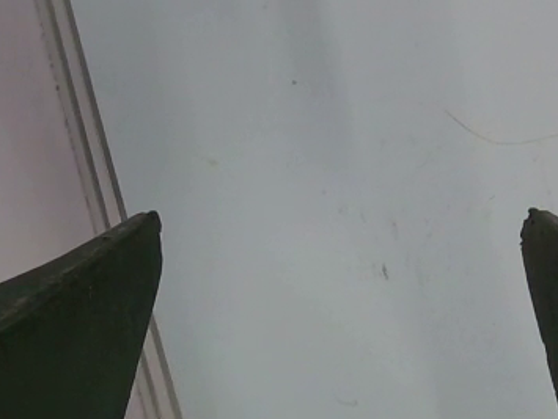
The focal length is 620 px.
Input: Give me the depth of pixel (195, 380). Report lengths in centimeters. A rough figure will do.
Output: Depth: 45 cm.
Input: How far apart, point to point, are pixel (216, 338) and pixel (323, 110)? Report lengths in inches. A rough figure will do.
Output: Roughly 7 in.
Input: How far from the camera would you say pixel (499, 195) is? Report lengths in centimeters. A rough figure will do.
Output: It's roughly 34 cm from the lens.
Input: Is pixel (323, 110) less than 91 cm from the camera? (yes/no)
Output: yes
